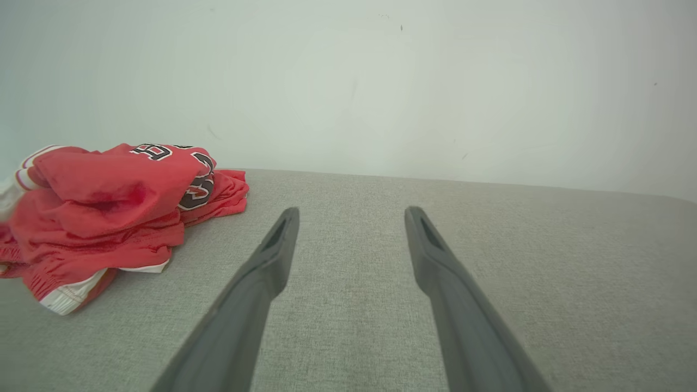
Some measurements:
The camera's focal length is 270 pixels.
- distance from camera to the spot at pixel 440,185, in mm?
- 439 millimetres
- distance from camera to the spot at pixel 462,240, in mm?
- 302 millimetres
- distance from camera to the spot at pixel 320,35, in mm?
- 506 millimetres
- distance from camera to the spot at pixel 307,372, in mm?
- 182 millimetres
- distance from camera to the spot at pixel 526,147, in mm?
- 599 millimetres
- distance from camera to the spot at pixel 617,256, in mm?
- 290 millimetres
